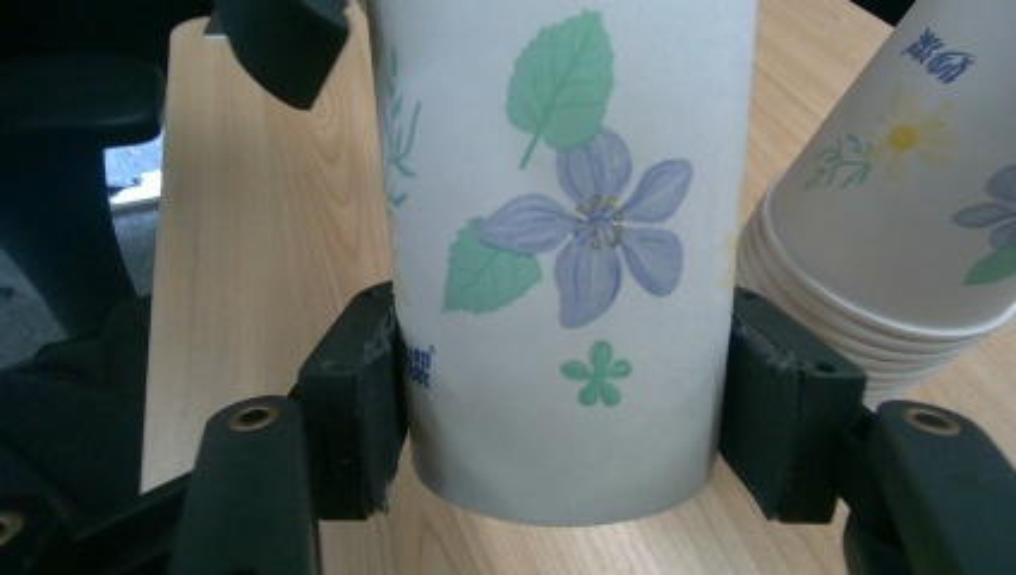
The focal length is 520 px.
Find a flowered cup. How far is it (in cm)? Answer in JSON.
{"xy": [561, 106], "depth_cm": 6.1}
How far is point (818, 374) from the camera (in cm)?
6.8
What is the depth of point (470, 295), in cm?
6.9
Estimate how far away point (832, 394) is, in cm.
6.9
